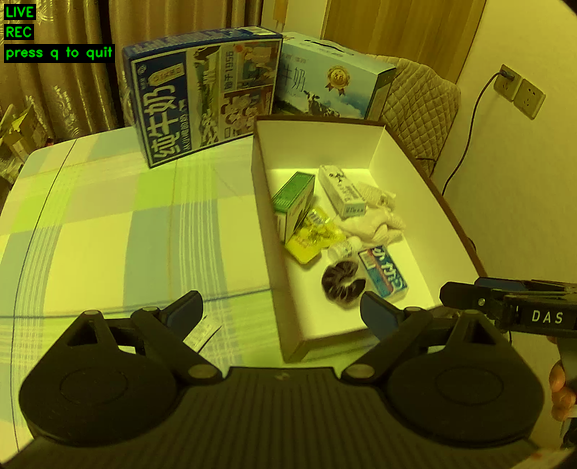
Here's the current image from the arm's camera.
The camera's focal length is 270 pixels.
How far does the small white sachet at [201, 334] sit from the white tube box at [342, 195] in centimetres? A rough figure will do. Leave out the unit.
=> 28
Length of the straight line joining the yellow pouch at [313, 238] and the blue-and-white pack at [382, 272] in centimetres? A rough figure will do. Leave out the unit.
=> 11
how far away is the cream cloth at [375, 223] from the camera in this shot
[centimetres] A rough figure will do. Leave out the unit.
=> 38
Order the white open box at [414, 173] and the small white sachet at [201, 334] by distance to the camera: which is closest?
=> small white sachet
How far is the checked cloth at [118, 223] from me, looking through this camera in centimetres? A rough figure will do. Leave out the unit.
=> 38
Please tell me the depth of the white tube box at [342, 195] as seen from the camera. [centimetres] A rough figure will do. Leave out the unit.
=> 41
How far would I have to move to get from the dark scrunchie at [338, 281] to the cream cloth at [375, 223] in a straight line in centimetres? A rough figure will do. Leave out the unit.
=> 11
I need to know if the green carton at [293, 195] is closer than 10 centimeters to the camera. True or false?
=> False
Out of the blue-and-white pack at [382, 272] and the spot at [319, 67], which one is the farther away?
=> spot at [319, 67]
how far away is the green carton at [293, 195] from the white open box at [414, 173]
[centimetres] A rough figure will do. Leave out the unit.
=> 20
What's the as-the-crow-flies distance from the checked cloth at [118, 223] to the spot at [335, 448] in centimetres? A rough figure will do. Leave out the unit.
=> 44
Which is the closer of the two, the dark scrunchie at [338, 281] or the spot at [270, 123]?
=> dark scrunchie at [338, 281]
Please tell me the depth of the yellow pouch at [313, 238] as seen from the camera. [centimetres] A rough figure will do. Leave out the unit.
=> 39
